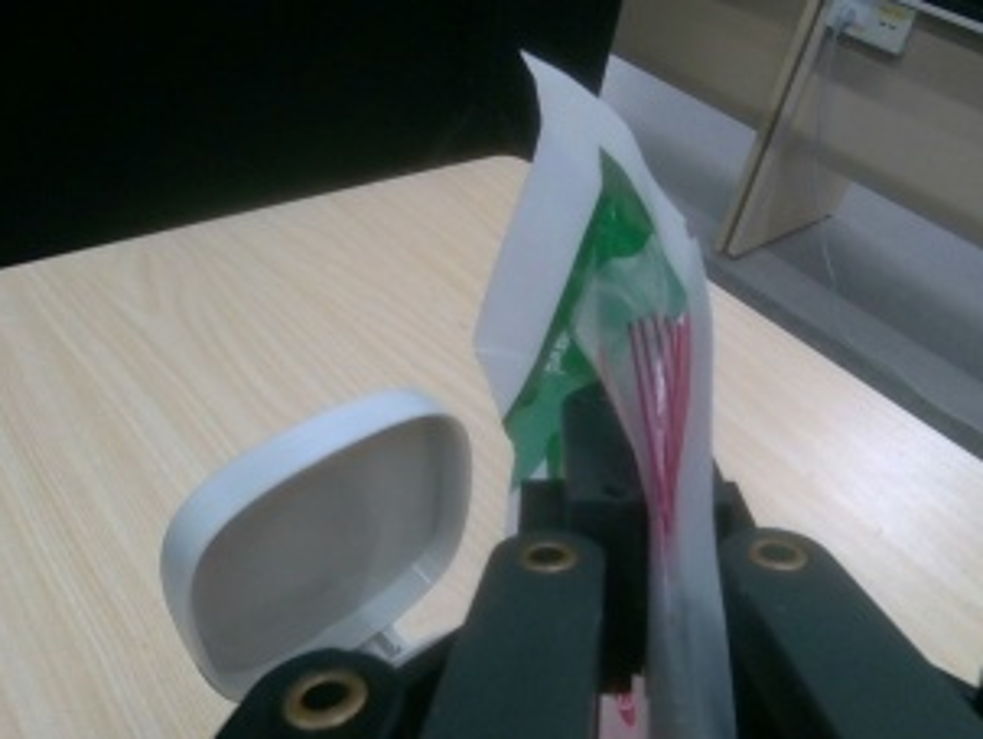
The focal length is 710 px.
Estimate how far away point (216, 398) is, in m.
0.379
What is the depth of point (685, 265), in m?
0.090
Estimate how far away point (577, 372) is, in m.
0.109
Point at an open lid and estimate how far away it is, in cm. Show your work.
Position in the image: (327, 538)
Edges: (169, 614), (469, 464)
Size in the image = sqrt((469 - 169)**2 + (614 - 464)**2) = 335 px
Real size ~ 7.4 cm
Distance = focal length * real size / size in the image = 710 * 7.4 / 335 = 15.7 cm
